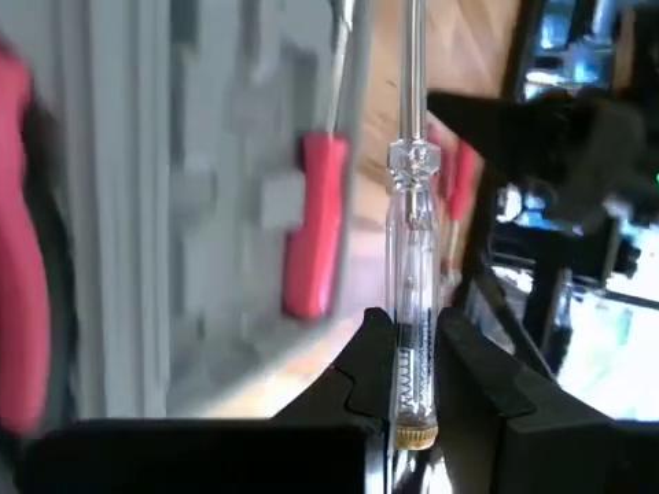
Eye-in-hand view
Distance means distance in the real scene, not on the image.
The distance from the spot at [228, 273] to the spot at [83, 339] is 0.070 meters.
The scene depth at the spot at [176, 235] is 0.154 meters.
From where the picture was taken, the spot at [234, 283] is about 0.197 meters away.
The depth of the spot at [229, 136] exceeds that of the spot at [83, 339] by 0.042 meters.
Looking at the spot at [228, 273] and the spot at [92, 301], the one further back is the spot at [228, 273].
The scene depth at the spot at [405, 320] is 0.101 meters.
Taking depth into account, the spot at [92, 301] and the spot at [229, 136] are 0.076 meters apart.
